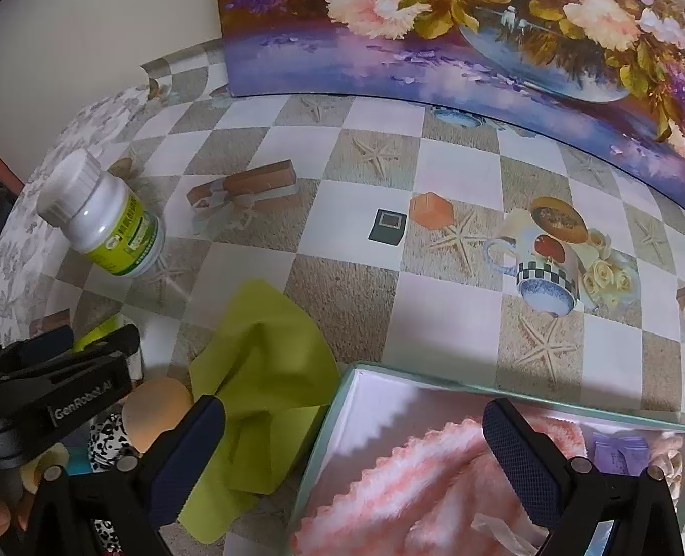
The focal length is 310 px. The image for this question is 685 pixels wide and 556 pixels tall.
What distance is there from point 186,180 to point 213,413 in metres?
0.22

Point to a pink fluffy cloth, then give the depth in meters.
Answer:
(426,495), 0.123 meters

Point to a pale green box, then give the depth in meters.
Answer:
(325, 435), 0.130 meters

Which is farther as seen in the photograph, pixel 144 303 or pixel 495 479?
pixel 144 303

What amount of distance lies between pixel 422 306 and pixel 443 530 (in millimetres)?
125

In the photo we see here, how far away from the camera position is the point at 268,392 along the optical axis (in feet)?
0.51

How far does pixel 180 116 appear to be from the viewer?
29.2 centimetres

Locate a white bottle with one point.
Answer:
(103, 214)

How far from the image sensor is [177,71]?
0.31m

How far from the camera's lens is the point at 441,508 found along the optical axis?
0.11 m

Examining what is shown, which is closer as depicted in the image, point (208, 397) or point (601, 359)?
point (208, 397)

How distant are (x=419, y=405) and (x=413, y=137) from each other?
201mm

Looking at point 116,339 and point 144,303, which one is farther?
point 144,303

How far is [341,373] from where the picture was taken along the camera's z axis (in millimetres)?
165

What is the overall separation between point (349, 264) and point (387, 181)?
0.07 m

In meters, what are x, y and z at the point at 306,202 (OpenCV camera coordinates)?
(-0.026, -0.054, 0.214)

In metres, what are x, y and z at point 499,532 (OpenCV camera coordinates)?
(0.069, 0.110, 0.088)

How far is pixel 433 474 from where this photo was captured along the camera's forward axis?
0.13 metres

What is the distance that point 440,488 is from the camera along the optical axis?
0.402ft

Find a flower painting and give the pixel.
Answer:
(497, 26)

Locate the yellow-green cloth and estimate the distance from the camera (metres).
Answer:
[259,384], 0.159 metres

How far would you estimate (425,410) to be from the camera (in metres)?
0.15

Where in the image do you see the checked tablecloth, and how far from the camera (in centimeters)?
(452, 172), 21.4 centimeters
